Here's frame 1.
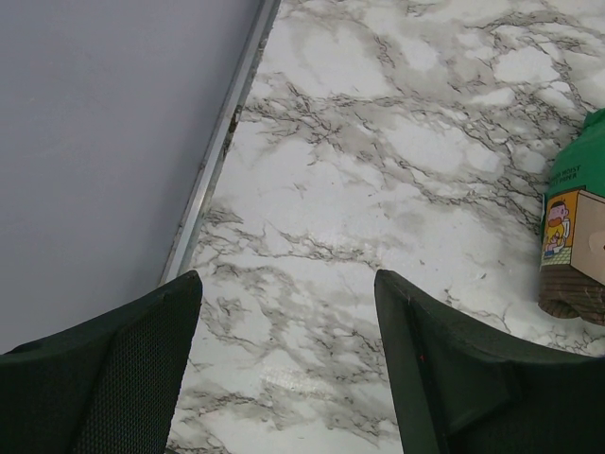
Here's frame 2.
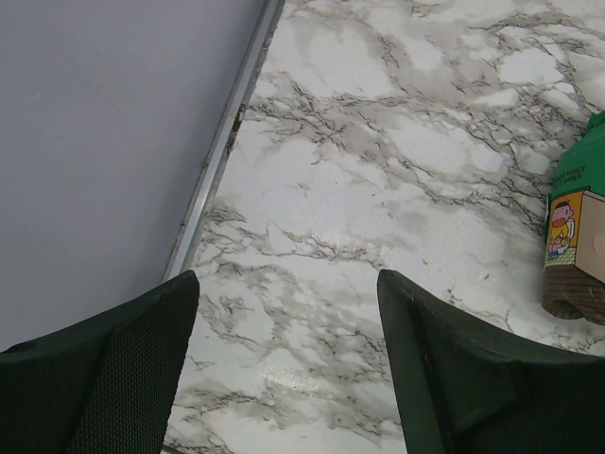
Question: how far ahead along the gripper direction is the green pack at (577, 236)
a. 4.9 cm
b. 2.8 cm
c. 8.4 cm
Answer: c.

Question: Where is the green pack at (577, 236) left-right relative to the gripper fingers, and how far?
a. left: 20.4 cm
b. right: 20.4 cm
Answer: b.

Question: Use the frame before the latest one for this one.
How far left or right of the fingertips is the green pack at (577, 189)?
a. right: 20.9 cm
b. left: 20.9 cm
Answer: a.

